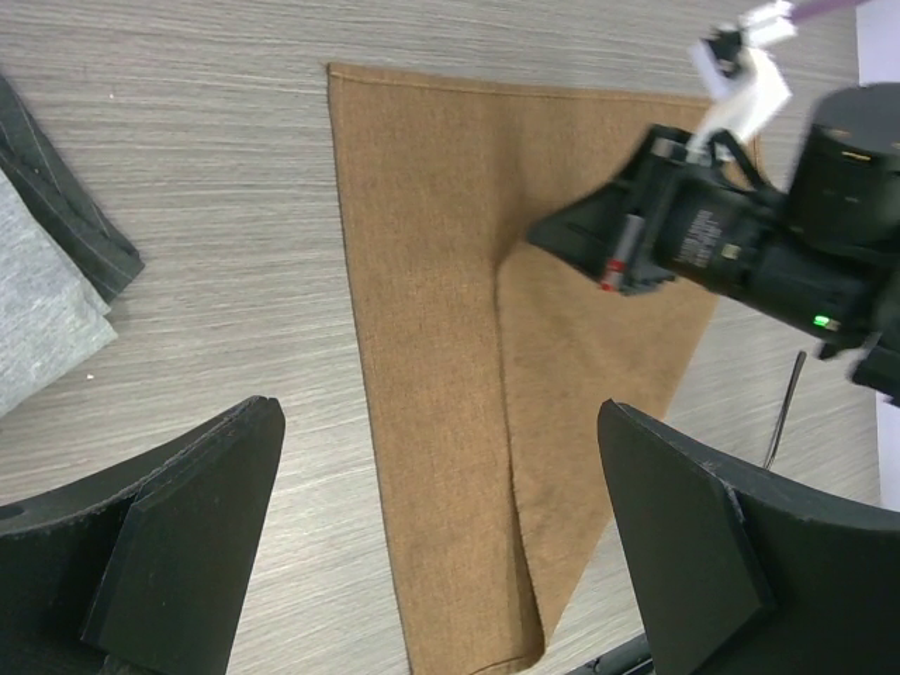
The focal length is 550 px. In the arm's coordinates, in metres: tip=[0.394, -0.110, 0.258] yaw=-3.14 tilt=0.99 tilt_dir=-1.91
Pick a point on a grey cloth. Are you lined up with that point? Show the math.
Grey cloth: at (54, 324)
Spot straight below the gripper: (275, 378)
Offset right in the picture ≈ -0.115 m
Offset up in the picture ≈ 0.030 m
Picture right, in the arm's axes = (cos(yaw), sin(yaw)) = (cos(-3.14), sin(-3.14)) = (-1.000, -0.002)
Picture up, in the arm's axes = (-sin(yaw), cos(yaw)) = (0.002, -1.000)
Move = offset right × picture right + offset up × picture up = -0.115 × (-1.000, -0.002) + 0.030 × (0.002, -1.000) = (0.115, -0.030) m
Goal = tip + move = (0.394, -0.110) + (0.115, -0.030) = (0.509, -0.140) m
Length of the move = √(0.115² + (-0.030)²) = 0.119 m
Lined up (within 0.02 m)? 0.119 ≥ 0.02, so no
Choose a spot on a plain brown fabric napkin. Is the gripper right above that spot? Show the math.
Plain brown fabric napkin: at (495, 350)
Spot straight below the gripper: (275, 378)
Offset right in the picture ≈ 0.171 m
Offset up in the picture ≈ 0.019 m
Picture right, in the arm's axes = (cos(yaw), sin(yaw)) = (cos(-3.14), sin(-3.14)) = (-1.000, -0.002)
Picture up, in the arm's axes = (-sin(yaw), cos(yaw)) = (0.002, -1.000)
Move = offset right × picture right + offset up × picture up = 0.171 × (-1.000, -0.002) + 0.019 × (0.002, -1.000) = (-0.171, -0.019) m
Goal = tip + move = (0.394, -0.110) + (-0.171, -0.019) = (0.223, -0.129) m
Length of the move = √((-0.171)² + (-0.019)²) = 0.172 m
Lined up (within 0.02 m)? 0.172 ≥ 0.02, so no
